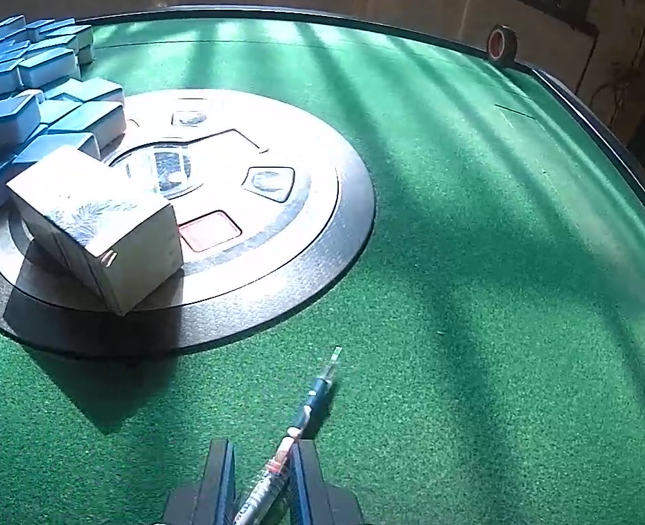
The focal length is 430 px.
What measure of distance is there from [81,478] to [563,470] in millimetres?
176

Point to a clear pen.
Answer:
(294,433)

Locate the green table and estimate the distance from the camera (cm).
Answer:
(495, 293), 19.2 cm

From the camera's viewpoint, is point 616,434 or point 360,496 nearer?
point 360,496

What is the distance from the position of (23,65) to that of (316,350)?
1.035ft

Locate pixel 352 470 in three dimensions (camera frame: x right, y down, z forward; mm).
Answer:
(11, 65, 123)

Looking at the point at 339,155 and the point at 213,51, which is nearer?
the point at 339,155

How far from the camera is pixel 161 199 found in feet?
0.469

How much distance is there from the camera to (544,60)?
44.93 inches

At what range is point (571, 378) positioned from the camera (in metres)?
0.165

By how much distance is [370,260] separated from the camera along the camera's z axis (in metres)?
0.191

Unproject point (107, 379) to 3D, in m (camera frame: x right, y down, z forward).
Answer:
(-0.074, 0.039, 0.130)

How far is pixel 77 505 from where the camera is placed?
9.8 cm

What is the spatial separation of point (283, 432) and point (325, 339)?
0.041 meters

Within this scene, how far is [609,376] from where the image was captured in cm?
17.1

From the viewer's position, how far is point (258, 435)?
0.416ft

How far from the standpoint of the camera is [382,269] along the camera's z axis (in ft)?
0.619

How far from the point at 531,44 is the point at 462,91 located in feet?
3.430

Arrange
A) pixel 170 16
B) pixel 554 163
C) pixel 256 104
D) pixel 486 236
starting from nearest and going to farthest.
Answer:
pixel 486 236, pixel 256 104, pixel 554 163, pixel 170 16
